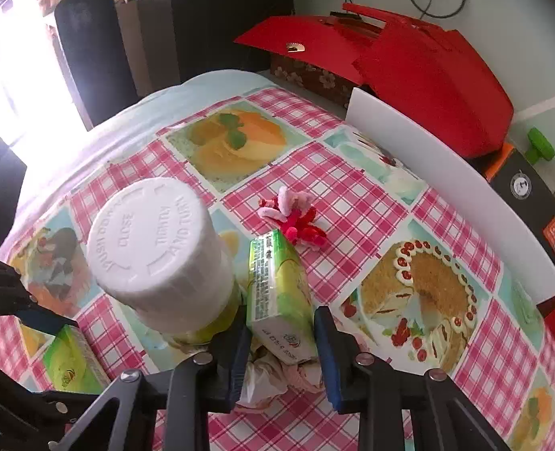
Input: Calculate the distance from point (466, 118) to the white screw-capped plastic jar located at (160, 254).
(A) 31.4 centimetres (B) 14.4 centimetres (C) 6.6 centimetres (D) 3.0 centimetres
Output: (A)
Input: I'm trying to figure out if point (400, 332) or the white screw-capped plastic jar located at (160, 254) is closer to the camera. Which?
(A) the white screw-capped plastic jar located at (160, 254) (B) point (400, 332)
Output: (A)
Input: From the camera, how far is point (397, 200)?
(A) 45.6 centimetres (B) 21.7 centimetres (C) 96.1 centimetres
Output: (B)
